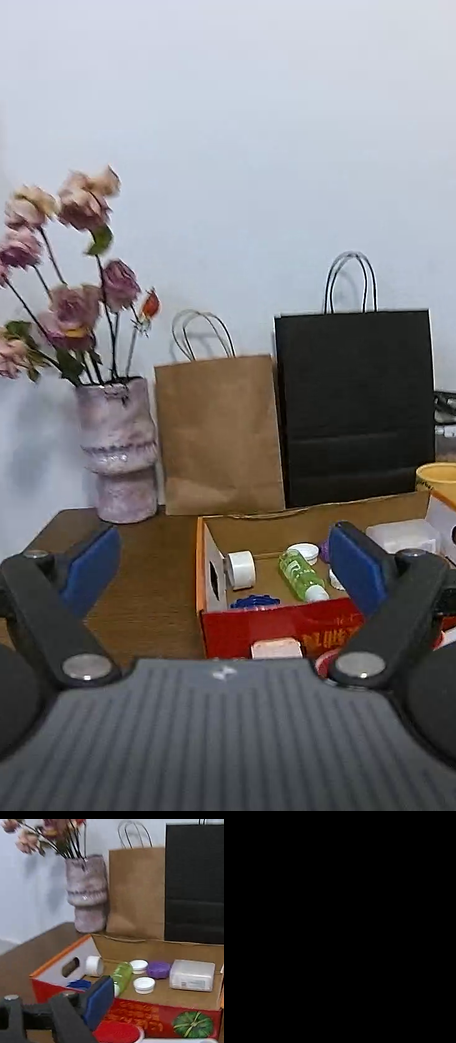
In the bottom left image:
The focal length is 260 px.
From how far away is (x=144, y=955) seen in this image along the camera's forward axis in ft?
1.945

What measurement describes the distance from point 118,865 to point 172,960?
0.374 meters

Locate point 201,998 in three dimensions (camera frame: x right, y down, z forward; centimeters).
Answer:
(15.9, 12.6, 45.2)

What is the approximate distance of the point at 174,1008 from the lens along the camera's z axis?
1.116 ft

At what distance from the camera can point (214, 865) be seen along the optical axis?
59.2 cm

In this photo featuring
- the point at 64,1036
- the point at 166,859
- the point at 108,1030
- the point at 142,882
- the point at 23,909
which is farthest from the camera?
the point at 23,909

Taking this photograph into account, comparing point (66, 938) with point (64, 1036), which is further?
point (66, 938)

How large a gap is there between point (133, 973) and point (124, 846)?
1.422 feet

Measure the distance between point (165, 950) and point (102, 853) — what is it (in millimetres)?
451

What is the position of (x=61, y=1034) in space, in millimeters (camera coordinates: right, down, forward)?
(-16, 30, 72)

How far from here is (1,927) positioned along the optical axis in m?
1.311

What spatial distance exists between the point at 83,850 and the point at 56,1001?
33.93 inches

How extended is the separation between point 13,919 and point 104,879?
62.6cm

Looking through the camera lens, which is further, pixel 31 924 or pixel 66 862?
pixel 31 924

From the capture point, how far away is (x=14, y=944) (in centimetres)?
128.3

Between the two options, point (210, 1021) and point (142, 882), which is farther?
point (142, 882)

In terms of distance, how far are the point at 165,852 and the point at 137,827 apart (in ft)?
0.581

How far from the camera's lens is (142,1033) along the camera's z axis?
0.360 meters

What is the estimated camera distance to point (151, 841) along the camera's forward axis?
761 millimetres

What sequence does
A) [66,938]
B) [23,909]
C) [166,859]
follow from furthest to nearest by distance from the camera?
[23,909] > [66,938] > [166,859]

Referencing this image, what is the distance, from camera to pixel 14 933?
49.74 inches

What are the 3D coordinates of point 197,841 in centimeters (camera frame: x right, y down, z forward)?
(20.4, -22.0, 59.7)

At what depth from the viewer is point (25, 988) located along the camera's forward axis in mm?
563
